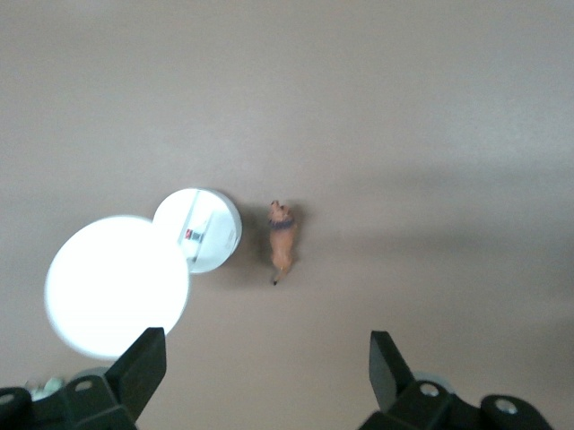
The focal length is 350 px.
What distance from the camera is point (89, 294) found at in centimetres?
28.8

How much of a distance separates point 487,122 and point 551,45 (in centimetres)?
11.7

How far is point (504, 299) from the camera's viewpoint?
1.607 ft

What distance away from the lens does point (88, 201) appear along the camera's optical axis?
20.27 inches

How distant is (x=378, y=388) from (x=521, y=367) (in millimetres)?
500

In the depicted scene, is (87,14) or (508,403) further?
(87,14)

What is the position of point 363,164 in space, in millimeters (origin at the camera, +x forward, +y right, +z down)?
(478, 102, -75)

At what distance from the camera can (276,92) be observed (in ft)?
1.550

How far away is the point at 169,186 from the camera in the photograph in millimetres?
503

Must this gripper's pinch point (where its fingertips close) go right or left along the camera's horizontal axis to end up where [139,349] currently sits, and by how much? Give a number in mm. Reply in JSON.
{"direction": "left", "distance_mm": 46}

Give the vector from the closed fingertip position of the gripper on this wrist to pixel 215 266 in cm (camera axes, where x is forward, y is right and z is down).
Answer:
(31.4, -9.2, 0.3)

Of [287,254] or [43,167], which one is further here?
[43,167]

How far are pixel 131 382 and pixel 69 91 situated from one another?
0.515 meters

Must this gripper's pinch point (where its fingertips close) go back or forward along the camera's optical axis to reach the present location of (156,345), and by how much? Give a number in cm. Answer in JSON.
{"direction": "back", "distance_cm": 2.2}

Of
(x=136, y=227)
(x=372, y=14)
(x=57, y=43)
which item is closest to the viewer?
(x=136, y=227)

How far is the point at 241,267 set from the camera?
514 mm

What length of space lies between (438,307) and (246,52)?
0.448 metres

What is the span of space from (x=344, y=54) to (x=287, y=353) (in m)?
0.436

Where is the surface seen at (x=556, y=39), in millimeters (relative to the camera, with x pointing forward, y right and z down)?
(437, 337, -227)

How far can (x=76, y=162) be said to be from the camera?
1.666ft

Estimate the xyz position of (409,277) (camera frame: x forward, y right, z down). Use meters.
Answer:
(0.496, 0.171, 0.084)

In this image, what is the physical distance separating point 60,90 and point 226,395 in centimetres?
51.9

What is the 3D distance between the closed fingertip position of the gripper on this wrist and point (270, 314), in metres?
0.366

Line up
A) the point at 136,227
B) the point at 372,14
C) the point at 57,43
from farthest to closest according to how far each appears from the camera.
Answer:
the point at 57,43 → the point at 372,14 → the point at 136,227

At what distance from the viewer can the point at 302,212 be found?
494 mm

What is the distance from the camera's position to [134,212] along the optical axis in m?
0.512
